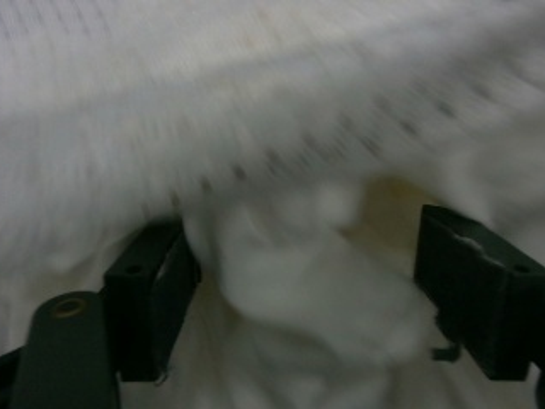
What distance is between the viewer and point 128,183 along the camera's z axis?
10.5cm

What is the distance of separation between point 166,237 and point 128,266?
16 millimetres

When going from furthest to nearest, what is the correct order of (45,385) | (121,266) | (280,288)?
(280,288)
(121,266)
(45,385)

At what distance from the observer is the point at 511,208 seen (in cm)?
13.0

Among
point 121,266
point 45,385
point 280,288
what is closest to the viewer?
point 45,385

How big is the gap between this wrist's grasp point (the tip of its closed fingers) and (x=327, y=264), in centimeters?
1.2

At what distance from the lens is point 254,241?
0.367 ft

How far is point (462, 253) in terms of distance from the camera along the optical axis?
8.5 cm

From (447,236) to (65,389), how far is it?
0.276 feet

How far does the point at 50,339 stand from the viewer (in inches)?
2.40

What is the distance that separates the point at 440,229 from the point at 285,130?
1.91 inches

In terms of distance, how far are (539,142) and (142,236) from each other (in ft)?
0.43

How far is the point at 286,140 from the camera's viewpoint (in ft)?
0.34

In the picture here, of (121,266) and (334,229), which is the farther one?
(334,229)

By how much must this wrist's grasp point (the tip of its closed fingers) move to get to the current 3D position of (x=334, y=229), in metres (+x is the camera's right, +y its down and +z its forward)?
(0.007, 0.000, 0.003)

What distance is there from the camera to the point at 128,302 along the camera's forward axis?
2.93 inches

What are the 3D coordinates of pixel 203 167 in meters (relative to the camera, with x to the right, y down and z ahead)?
(-0.019, -0.010, 0.102)

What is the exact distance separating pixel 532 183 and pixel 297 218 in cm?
8.6

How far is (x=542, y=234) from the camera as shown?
0.13 meters

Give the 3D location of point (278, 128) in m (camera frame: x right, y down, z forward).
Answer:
(0.002, -0.021, 0.103)

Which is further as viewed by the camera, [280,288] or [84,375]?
[280,288]

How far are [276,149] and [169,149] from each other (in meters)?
0.03

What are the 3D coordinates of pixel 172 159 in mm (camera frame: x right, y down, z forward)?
(-28, -13, 104)

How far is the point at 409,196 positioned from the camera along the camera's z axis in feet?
0.41
